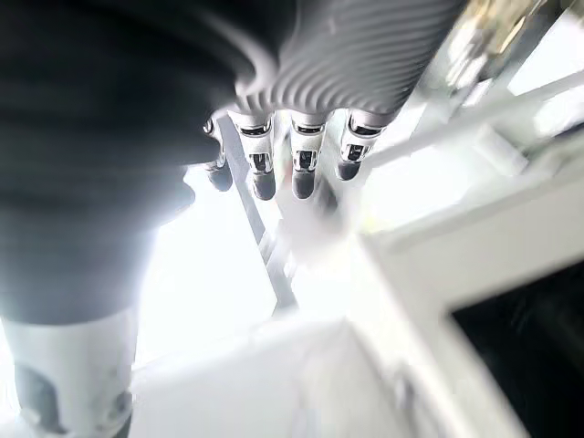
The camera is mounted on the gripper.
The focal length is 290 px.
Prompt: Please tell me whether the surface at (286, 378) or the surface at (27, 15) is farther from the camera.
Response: surface at (286, 378)

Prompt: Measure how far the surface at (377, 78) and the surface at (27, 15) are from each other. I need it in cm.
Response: 6.1

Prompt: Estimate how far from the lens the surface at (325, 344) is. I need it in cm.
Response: 82.0

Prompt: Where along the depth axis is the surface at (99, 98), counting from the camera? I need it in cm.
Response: 4.3

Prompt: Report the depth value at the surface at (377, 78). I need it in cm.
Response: 6.1

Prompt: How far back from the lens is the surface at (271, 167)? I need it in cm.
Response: 16.0

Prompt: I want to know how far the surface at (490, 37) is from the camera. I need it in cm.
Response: 81.0

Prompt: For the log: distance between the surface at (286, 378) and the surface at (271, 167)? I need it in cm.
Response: 77.8

